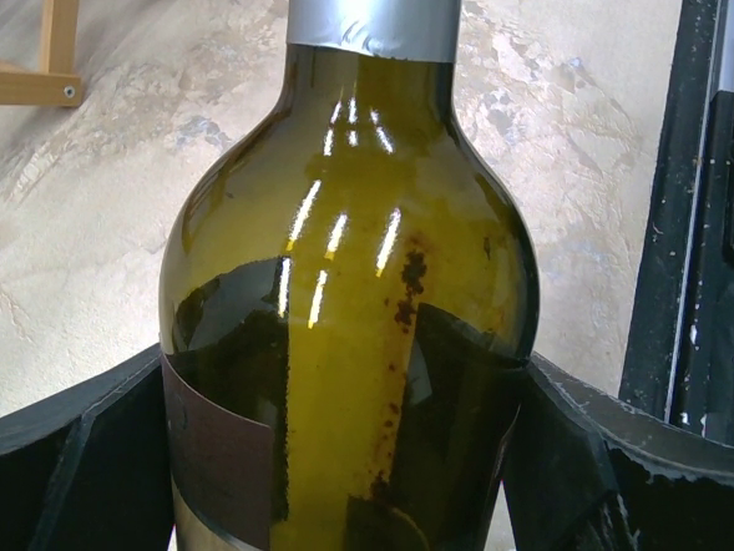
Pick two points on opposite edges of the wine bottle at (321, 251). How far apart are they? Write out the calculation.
Real size ≈ 6.6 cm
Edges: (166, 251), (532, 251)
Apparent size = 532 - 166 = 366 px
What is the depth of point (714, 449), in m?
0.074
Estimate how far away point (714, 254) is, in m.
0.283
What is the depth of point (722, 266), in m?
0.279
